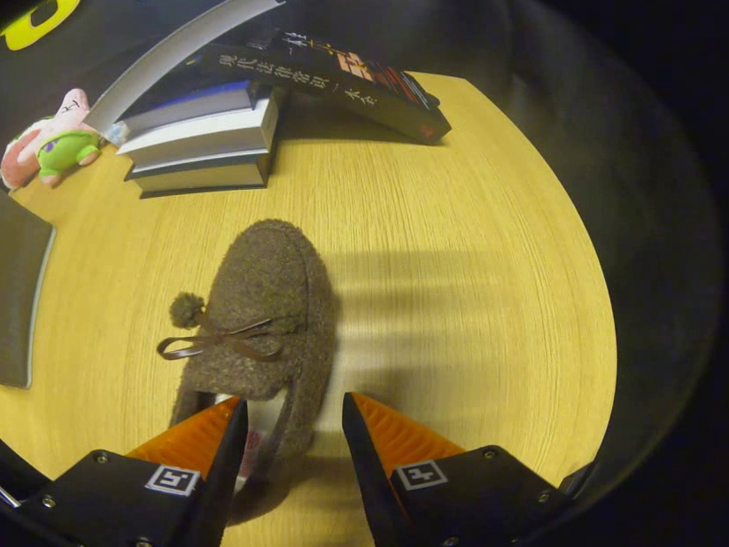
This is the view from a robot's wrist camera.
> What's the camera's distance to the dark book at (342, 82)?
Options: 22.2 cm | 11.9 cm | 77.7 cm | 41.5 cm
22.2 cm
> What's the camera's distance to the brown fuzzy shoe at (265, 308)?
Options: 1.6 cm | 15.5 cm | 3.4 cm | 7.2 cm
15.5 cm
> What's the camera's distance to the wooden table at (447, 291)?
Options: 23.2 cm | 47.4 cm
23.2 cm
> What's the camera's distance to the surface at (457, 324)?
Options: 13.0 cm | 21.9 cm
21.9 cm
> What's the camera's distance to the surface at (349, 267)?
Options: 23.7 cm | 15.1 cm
23.7 cm
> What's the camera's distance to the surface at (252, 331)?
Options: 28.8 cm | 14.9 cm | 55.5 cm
14.9 cm
